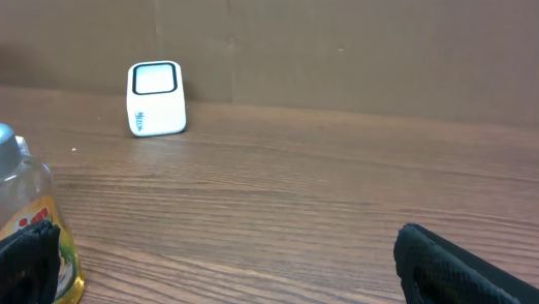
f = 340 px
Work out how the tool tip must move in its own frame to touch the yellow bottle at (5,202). 14.9 cm to the left, 6.9 cm down and 10.0 cm forward.
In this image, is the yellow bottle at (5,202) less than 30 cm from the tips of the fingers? Yep.
